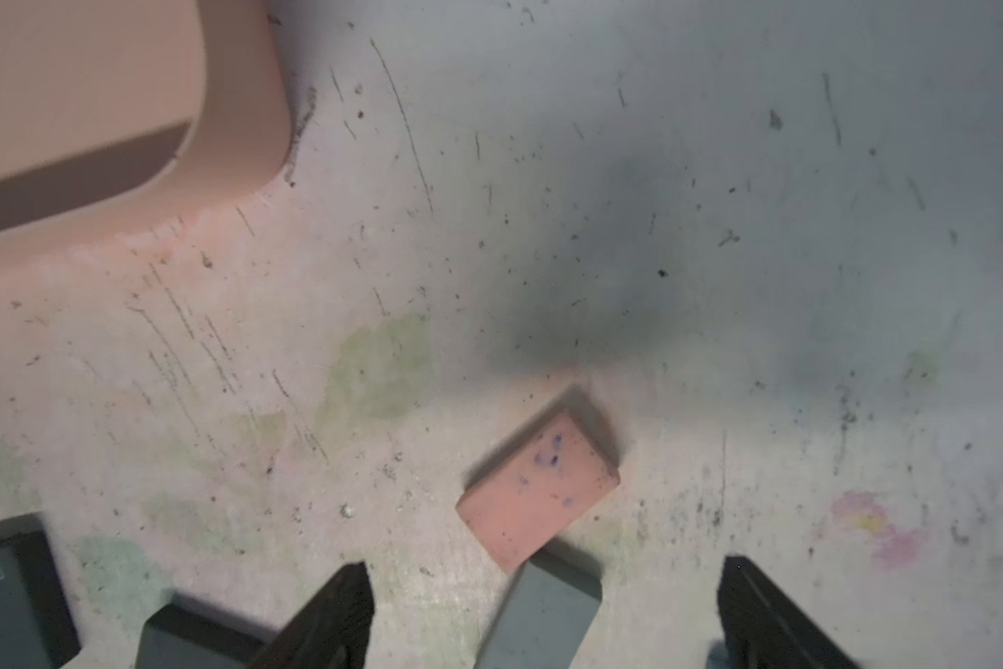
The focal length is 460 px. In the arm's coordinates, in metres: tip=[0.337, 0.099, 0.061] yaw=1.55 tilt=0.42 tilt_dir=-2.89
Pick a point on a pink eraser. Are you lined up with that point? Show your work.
Pink eraser: pixel (539, 485)
Spot straight below the gripper: (550, 493)
Error right in the image ≈ -0.003 m
Error up in the image ≈ 0.002 m
Image right, in the arm's axes = (cos(yaw), sin(yaw)) = (cos(1.55), sin(1.55)) = (0.021, 1.000)
Image up, in the arm's axes = (-sin(yaw), cos(yaw)) = (-1.000, 0.021)
Move = error right * image right + error up * image up = -0.003 * (0.021, 1.000) + 0.002 * (-1.000, 0.021) = (-0.002, -0.003) m
Target = tip + move = (0.337, 0.099) + (-0.002, -0.003) = (0.335, 0.096) m
Distance to move = sqrt((-0.002)^2 + (-0.003)^2) = 0.004 m
Lined up (within 0.02 m)? 0.004 < 0.02, so yes
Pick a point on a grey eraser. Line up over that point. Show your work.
Grey eraser: pixel (535, 633)
Spot straight below the gripper: (550, 493)
Error right in the image ≈ -0.005 m
Error up in the image ≈ -0.043 m
Image right, in the arm's axes = (cos(yaw), sin(yaw)) = (cos(1.55), sin(1.55)) = (0.021, 1.000)
Image up, in the arm's axes = (-sin(yaw), cos(yaw)) = (-1.000, 0.021)
Move = error right * image right + error up * image up = -0.005 * (0.021, 1.000) + (-0.043) * (-1.000, 0.021) = (0.043, -0.006) m
Target = tip + move = (0.337, 0.099) + (0.043, -0.006) = (0.380, 0.093) m
Distance to move = sqrt(0.043^2 + (-0.006)^2) = 0.043 m
Lined up already (within 0.02 m)? 0.043 >= 0.02, so no
